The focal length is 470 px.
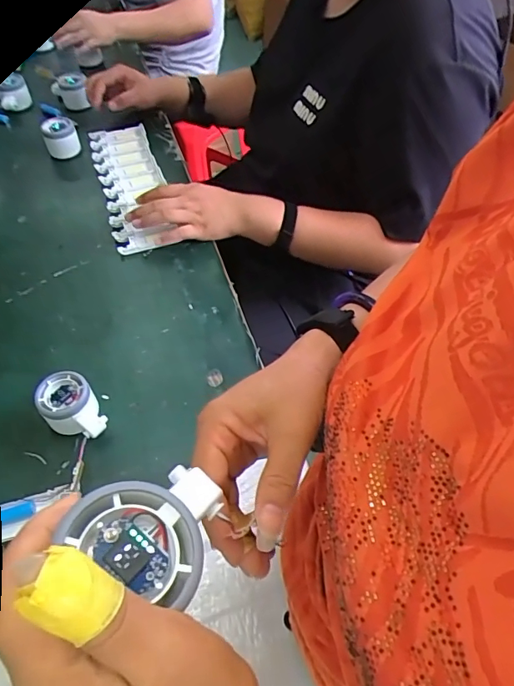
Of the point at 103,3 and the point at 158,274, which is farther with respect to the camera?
the point at 103,3

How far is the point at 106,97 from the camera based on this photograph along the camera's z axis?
2.826ft

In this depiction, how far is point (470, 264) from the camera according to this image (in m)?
0.22

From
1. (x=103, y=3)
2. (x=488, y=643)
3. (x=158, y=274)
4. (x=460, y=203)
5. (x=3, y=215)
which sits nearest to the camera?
(x=488, y=643)

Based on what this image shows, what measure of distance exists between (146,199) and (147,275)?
0.13 m

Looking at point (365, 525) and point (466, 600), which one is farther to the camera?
point (365, 525)

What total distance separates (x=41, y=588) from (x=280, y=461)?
143mm

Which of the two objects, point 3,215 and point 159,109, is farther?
point 159,109

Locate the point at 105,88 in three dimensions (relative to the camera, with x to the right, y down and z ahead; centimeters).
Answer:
(-27.1, -45.4, 84.5)

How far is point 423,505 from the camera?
0.658 feet

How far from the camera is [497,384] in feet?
0.61

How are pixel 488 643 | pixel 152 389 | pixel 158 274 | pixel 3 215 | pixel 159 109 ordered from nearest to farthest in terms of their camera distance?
pixel 488 643, pixel 152 389, pixel 158 274, pixel 3 215, pixel 159 109

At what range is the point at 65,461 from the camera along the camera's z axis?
53.3 centimetres

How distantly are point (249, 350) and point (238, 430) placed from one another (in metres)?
0.35

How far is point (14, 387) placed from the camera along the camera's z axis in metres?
0.59

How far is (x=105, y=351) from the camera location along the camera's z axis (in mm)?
624

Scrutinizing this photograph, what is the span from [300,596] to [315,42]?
81.1 cm

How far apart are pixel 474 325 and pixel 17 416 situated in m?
0.54

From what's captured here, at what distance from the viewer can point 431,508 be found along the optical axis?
0.650ft

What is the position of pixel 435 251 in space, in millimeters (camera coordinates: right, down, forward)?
(100, -51, 263)

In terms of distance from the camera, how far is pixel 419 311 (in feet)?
0.80

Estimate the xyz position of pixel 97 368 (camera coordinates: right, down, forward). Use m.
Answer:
(-0.204, 0.033, 0.605)

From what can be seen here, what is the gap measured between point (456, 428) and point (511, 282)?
0.205 feet
